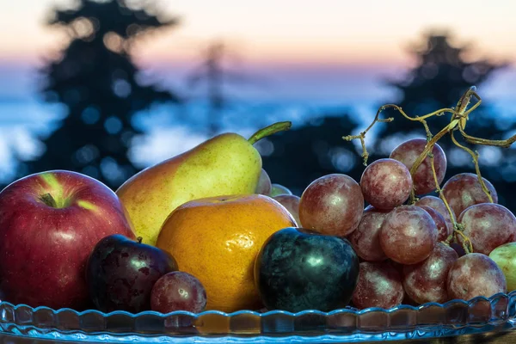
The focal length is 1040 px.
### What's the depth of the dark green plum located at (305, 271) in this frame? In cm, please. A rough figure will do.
46 centimeters

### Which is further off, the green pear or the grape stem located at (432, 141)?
the green pear

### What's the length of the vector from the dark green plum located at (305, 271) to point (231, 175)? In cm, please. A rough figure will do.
16 centimeters

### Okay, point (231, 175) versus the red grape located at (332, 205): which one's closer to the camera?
the red grape located at (332, 205)

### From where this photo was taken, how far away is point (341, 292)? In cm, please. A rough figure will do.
47 centimeters

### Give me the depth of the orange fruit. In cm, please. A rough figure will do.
51 centimeters

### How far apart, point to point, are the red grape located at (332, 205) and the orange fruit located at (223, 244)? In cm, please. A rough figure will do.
6 centimeters

